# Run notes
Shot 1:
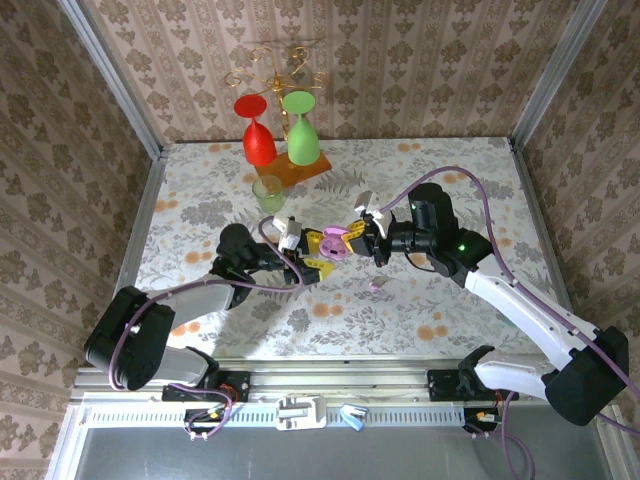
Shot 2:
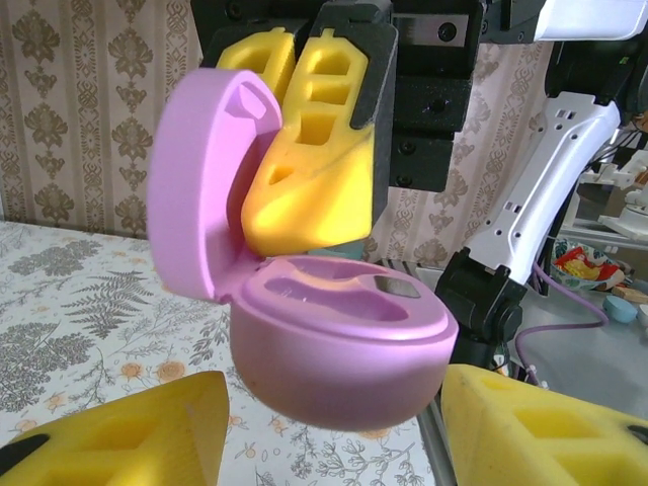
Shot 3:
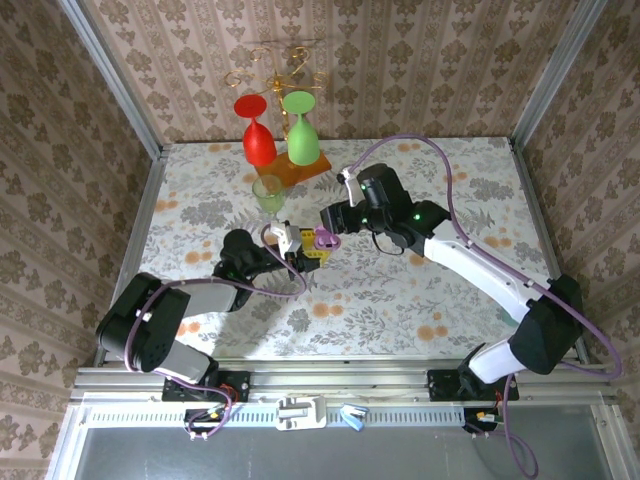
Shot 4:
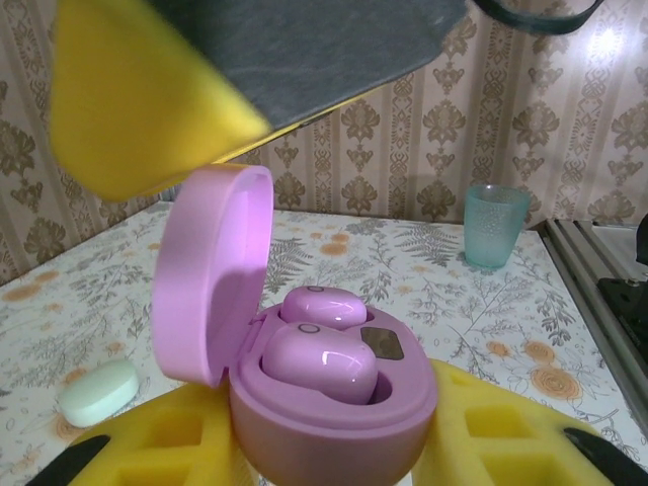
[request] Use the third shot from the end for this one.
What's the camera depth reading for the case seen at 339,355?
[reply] 0.069m
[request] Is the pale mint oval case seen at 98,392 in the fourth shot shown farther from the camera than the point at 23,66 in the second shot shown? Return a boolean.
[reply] false
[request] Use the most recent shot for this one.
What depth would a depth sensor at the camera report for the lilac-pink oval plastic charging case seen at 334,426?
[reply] 0.058m
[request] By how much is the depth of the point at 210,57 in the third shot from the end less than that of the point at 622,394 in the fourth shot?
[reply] 0.216m
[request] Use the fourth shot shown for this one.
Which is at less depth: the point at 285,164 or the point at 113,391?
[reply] the point at 113,391
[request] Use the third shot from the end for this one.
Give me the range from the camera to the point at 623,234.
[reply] 1.127m
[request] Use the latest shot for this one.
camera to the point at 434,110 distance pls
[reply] 0.647m
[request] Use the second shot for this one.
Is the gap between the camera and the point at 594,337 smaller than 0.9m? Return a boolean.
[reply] true
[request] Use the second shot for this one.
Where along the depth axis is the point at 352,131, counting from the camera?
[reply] 0.093m
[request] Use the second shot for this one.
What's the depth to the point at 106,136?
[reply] 0.666m
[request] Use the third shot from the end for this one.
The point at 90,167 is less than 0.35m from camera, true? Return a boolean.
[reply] false
